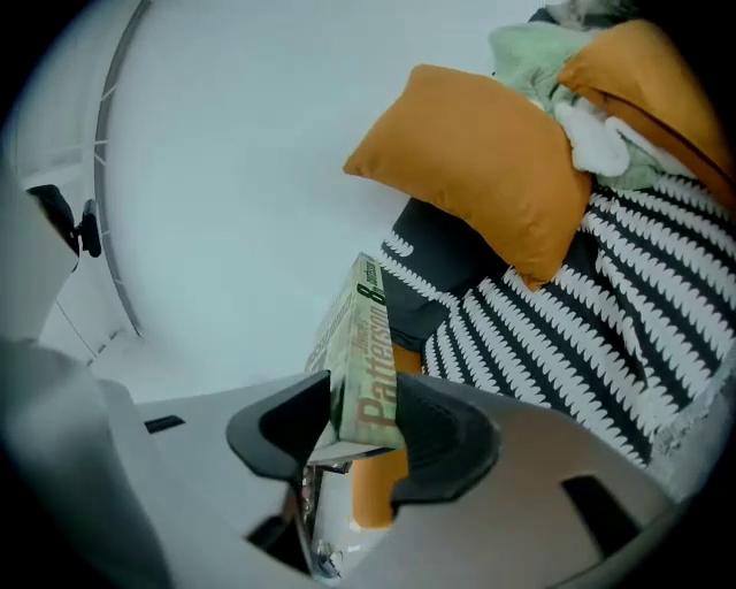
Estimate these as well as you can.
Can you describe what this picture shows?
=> A gripper holds a thick paperback book in front of a pale wall, with orange cushions, a light green fabric and a black and white patterned throw nearby.
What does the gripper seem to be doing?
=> It seems to be picking up or moving a book.
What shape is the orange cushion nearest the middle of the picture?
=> It is roughly rectangular with pointed corners.
Is the point at (438, 389) or is the point at (359, 382) the farther one from the camera?
=> point at (359, 382)
